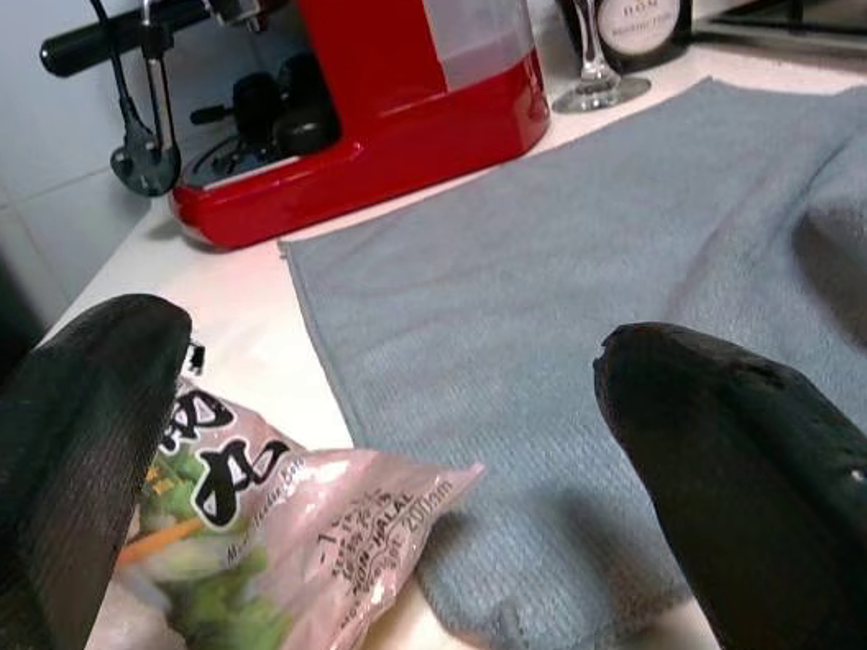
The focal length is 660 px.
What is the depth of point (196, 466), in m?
0.18
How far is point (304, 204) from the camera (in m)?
0.41
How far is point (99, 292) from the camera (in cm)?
45.2
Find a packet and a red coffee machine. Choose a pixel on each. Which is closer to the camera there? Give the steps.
Packet: at (273, 547), depth ≈ 15.3 cm
Red coffee machine: at (416, 91), depth ≈ 38.7 cm
Depths: 15.3 < 38.7
Closer: packet
